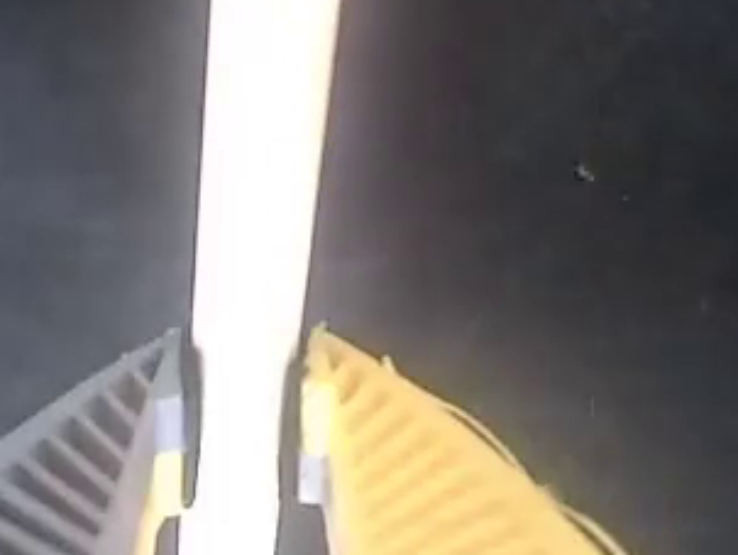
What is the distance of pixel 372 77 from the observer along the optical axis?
6.42 inches

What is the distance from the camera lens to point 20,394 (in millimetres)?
182

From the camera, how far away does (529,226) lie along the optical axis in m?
0.171

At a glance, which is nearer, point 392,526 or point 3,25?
point 392,526

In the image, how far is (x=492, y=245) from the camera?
172mm

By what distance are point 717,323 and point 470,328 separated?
3.9 cm

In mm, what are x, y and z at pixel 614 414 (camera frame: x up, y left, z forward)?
(-22, -40, 183)

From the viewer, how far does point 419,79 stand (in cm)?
16.3

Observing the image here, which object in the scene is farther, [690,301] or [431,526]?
[690,301]

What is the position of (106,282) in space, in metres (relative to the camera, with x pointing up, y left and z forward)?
(-0.001, 0.042, 0.175)

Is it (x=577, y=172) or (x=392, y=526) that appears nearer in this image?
(x=392, y=526)

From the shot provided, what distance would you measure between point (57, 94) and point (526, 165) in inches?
2.80

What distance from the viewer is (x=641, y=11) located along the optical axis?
6.29 inches

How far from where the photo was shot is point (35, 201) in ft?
0.554

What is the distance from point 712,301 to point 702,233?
12 mm

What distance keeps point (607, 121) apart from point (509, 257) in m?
0.026

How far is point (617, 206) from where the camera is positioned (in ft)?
0.560

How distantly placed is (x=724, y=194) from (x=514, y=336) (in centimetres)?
3.9

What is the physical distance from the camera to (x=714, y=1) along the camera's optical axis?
0.159m

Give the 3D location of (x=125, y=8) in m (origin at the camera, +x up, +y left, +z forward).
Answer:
(0.039, 0.035, 0.156)

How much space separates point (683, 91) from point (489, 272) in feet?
0.130
